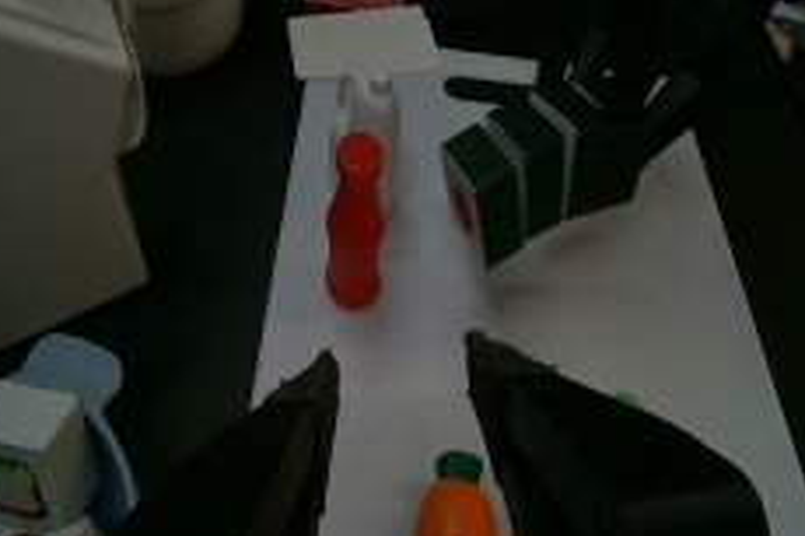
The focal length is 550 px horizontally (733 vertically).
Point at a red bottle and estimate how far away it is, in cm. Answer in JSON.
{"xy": [355, 225], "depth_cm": 27.3}
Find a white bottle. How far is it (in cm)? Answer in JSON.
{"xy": [365, 99], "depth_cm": 30.2}
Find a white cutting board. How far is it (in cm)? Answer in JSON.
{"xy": [645, 299], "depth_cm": 32.8}
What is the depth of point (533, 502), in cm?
10.2
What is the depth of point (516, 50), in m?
0.435
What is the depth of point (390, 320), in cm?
31.0
